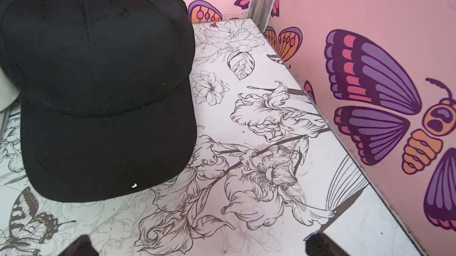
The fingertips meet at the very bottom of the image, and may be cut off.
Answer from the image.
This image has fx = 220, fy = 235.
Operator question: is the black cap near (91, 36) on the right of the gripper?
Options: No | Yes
No

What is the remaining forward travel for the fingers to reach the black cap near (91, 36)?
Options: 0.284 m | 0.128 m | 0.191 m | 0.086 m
0.128 m

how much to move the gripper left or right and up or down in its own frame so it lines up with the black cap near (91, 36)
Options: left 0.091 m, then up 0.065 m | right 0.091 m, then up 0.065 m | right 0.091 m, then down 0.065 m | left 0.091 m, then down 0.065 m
left 0.091 m, then up 0.065 m

